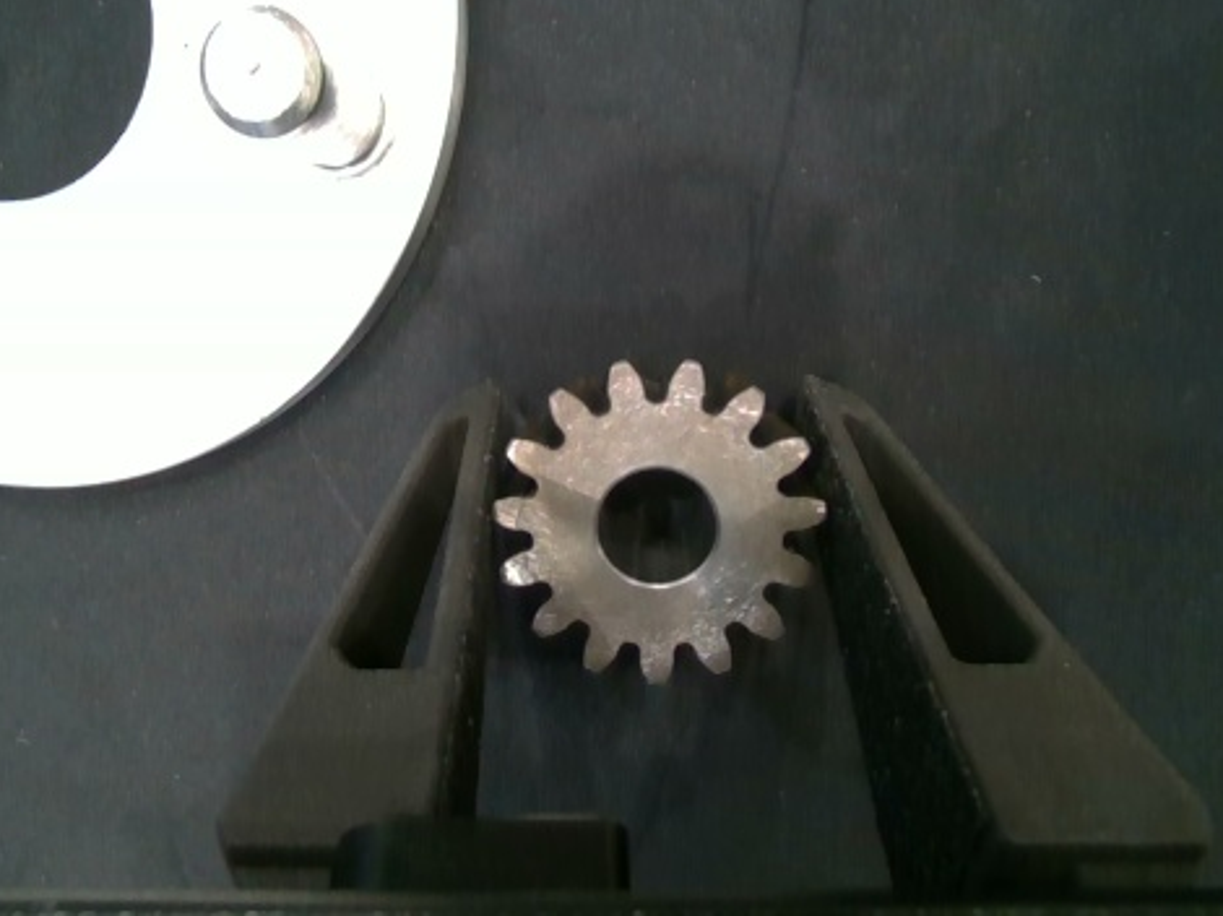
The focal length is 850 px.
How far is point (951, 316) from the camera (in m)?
0.123
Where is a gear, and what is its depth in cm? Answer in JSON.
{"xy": [646, 435], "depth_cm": 11.3}
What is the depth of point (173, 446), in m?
0.133
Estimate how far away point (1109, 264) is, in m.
0.119
